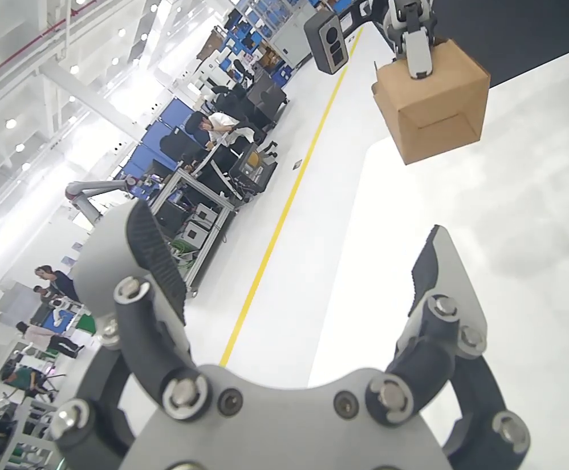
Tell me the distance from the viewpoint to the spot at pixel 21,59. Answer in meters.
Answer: 4.172 m
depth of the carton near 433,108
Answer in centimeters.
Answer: 24.8 cm
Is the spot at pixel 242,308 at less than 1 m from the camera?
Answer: No
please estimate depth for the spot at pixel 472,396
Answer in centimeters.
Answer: 7.8 cm
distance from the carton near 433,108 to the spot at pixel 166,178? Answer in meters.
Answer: 3.493 m
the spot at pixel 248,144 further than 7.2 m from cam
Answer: No
